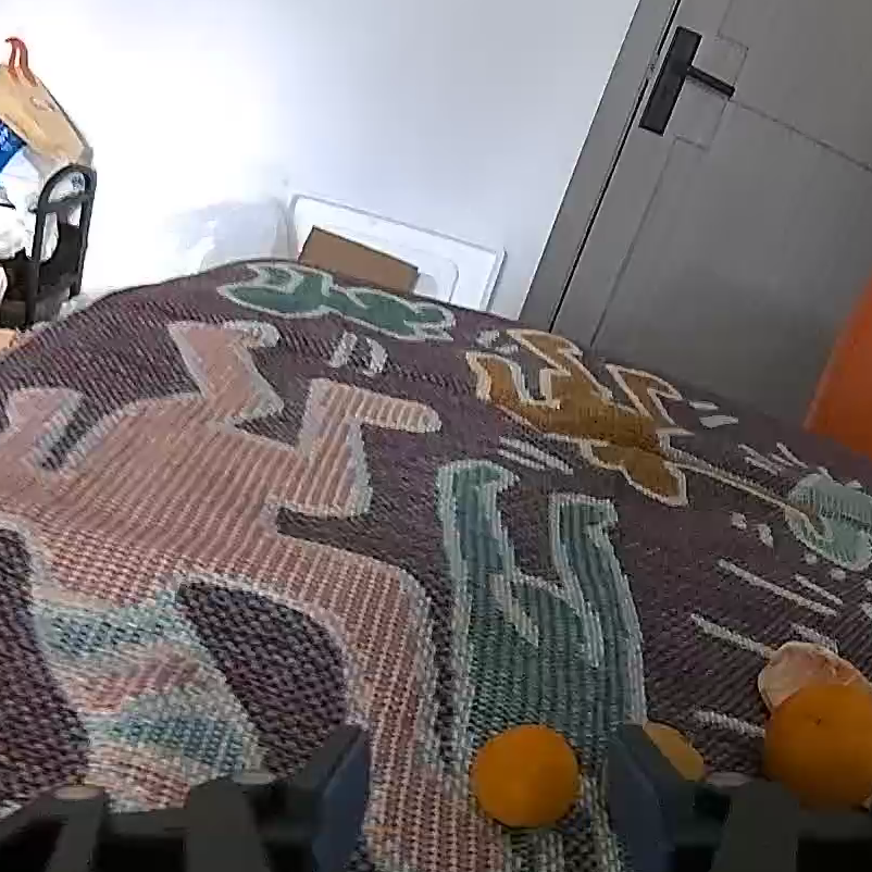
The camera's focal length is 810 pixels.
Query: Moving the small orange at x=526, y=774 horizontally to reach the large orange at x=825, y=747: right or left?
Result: Right
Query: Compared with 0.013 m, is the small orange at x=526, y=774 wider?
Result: Yes
